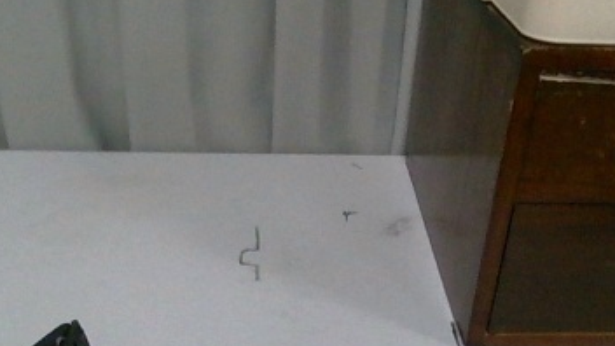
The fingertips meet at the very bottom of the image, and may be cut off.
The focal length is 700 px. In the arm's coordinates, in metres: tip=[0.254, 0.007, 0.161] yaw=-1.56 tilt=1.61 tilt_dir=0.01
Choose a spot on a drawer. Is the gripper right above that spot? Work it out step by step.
Drawer: at (589, 269)
Going straight down, the gripper lands: below the image
Offset right in the image ~ 0.181 m
Offset up in the image ~ 0.275 m
Image right, in the arm's axes = (cos(yaw), sin(yaw)) = (cos(-1.56), sin(-1.56)) = (0.011, -1.000)
Image up, in the arm's axes = (-sin(yaw), cos(yaw)) = (1.000, 0.011)
Move = offset right * image right + offset up * image up = 0.181 * (0.011, -1.000) + 0.275 * (1.000, 0.011) = (0.277, -0.178) m
Target = tip + move = (0.254, 0.007) + (0.277, -0.178) = (0.531, -0.171) m
Distance to move = sqrt(0.277**2 + (-0.178)**2) = 0.329 m
Lined up (within 0.02 m)? 0.329 >= 0.02, so no
